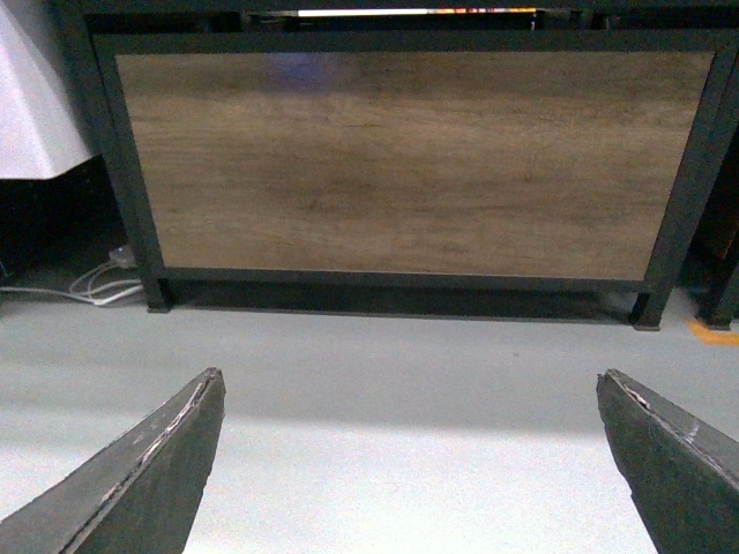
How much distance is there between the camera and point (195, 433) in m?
0.085

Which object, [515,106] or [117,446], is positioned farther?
[515,106]

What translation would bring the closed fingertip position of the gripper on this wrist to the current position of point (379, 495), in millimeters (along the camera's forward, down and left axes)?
(548, 280, -6)

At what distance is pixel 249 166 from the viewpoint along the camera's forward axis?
841 mm

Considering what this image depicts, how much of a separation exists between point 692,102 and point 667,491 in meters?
0.873

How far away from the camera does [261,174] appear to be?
847 millimetres

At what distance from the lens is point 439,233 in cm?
88.6

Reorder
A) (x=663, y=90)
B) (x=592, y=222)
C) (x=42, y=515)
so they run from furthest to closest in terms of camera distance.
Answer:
(x=592, y=222)
(x=663, y=90)
(x=42, y=515)

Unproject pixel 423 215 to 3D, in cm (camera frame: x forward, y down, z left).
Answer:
(86.8, -12.7, -10.1)

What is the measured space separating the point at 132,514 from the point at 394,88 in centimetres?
77.7

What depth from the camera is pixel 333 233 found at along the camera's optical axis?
0.903 m

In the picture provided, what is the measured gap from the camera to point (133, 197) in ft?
2.934

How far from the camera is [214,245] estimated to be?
3.079 feet

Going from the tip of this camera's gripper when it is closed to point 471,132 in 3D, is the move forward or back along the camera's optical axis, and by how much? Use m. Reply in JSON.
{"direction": "forward", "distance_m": 0.682}

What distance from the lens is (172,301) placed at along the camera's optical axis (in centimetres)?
106.7

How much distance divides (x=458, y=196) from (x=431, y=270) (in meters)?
0.165

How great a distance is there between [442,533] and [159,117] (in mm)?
803

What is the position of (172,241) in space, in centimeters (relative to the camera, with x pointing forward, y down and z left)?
(94.4, -8.4, 40.6)

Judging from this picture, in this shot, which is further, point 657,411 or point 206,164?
point 206,164

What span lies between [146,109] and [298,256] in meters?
0.379

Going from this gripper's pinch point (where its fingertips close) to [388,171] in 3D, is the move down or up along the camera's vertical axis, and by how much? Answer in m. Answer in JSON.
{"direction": "up", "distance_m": 0.223}

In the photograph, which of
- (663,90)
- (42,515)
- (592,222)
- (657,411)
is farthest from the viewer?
(592,222)

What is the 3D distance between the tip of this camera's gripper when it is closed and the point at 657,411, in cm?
4.8

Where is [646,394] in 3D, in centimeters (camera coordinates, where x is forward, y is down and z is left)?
(8.7, 2.1, -5.3)

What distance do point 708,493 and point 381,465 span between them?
0.668 metres

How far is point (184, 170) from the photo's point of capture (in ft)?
2.805
